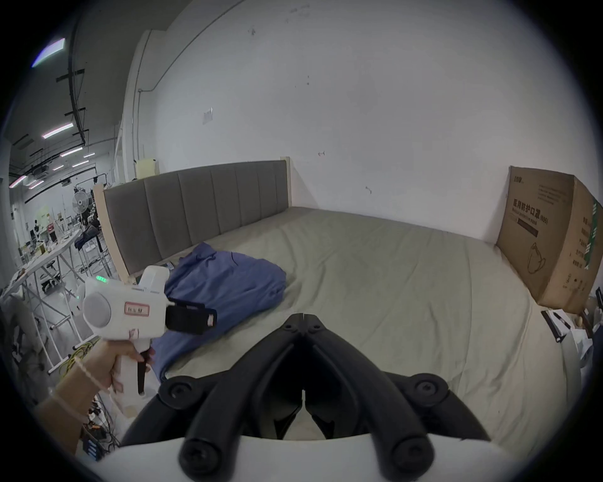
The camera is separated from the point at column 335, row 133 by 100 cm.
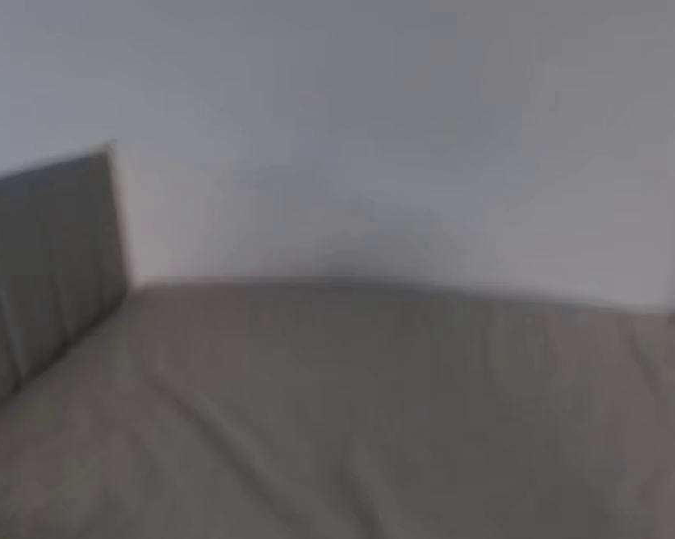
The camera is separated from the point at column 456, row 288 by 112 cm.
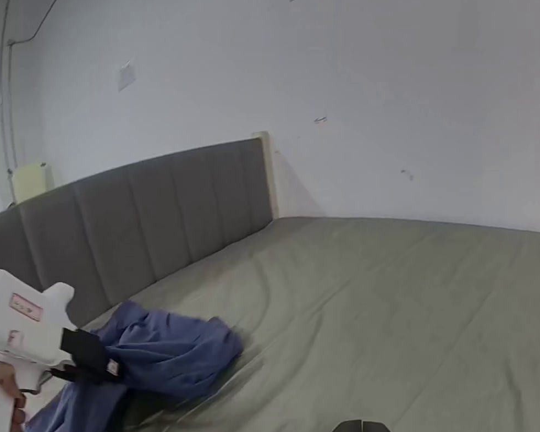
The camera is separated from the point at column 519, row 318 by 39 cm.
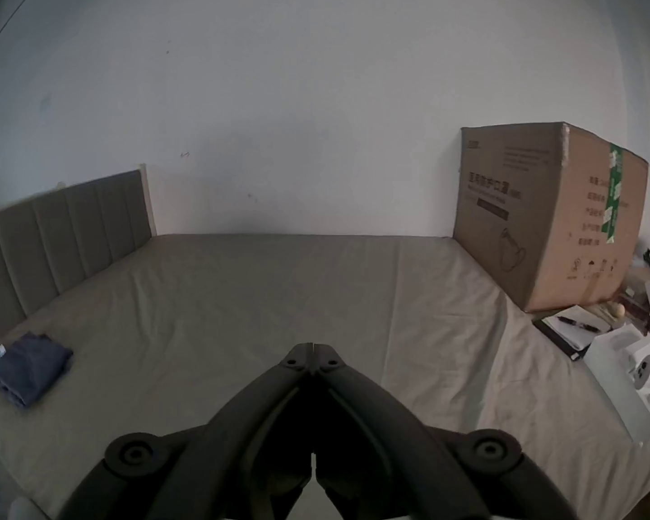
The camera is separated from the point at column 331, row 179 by 103 cm.
